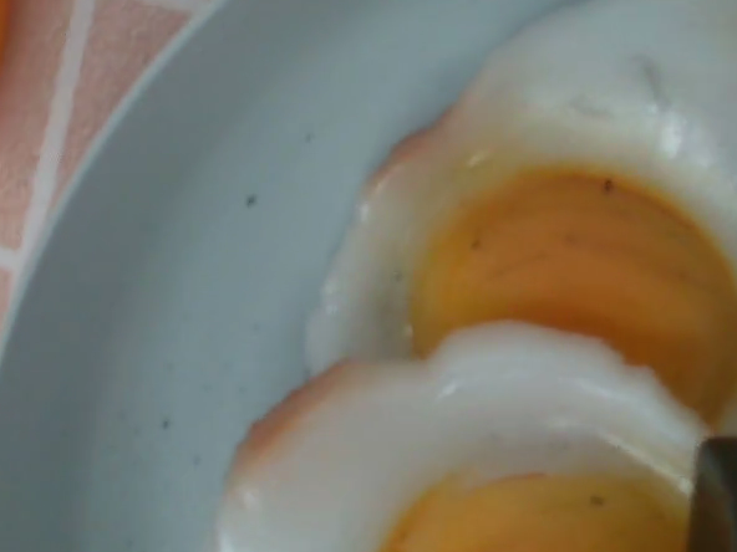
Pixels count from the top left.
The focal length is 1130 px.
### Let me know whether point (584, 223) is farther from the camera than 7 inches. Answer yes or no.
no

### Can you estimate how far point (367, 497) is from point (543, 188), in inches?
1.7

### camera to point (367, 497) distance pls
Report lengths in inches.
5.3

### Tell me the distance between the camera and point (543, 188). Report lengths in inches.
5.4

### Checking: how far is point (407, 238) from point (506, 138), in inches?
0.7

### How far off is point (407, 238) from whoever took this picture, in inches?
5.6

### Can you tell how far point (418, 548) is from the camera, in inches?
5.2

### Distance of point (506, 138) from the lens, in inches?
5.5

